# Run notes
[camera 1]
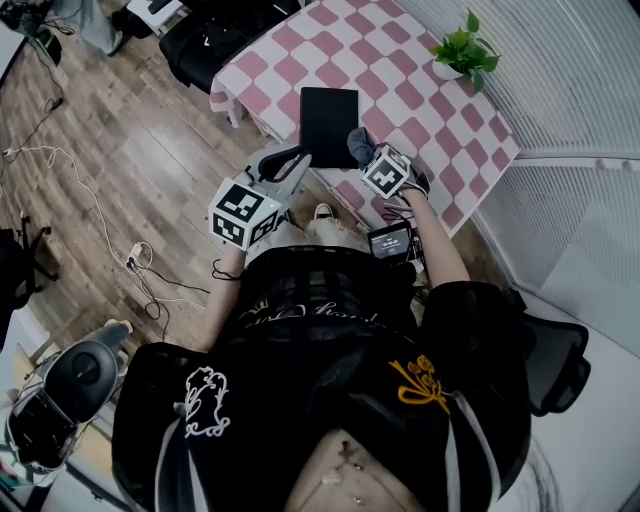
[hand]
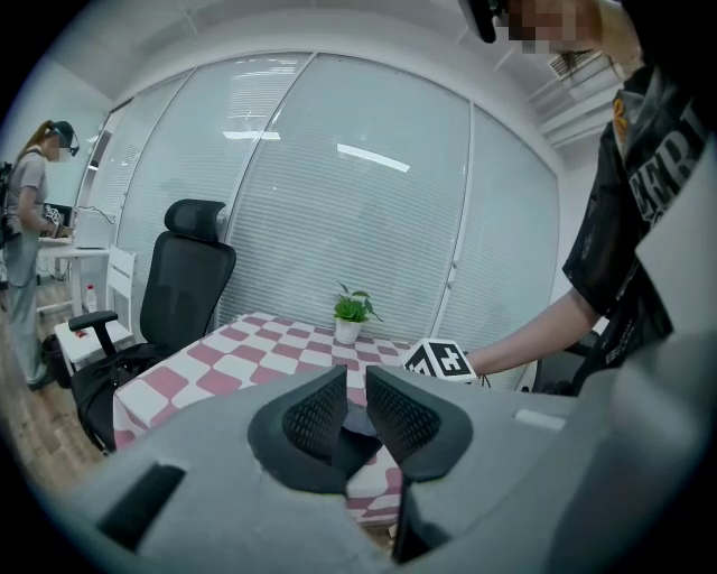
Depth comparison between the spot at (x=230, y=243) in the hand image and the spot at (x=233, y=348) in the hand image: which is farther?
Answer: That would be the spot at (x=230, y=243) in the hand image.
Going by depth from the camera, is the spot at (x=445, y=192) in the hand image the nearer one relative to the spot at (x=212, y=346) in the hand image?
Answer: nope
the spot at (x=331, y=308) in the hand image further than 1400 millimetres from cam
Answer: nope
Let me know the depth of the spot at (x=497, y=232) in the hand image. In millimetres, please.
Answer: Looks like 805 millimetres.
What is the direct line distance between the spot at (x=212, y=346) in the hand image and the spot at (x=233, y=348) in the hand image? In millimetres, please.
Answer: Just about 57 millimetres.
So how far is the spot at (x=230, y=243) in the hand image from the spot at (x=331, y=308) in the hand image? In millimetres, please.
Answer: Around 573 millimetres.
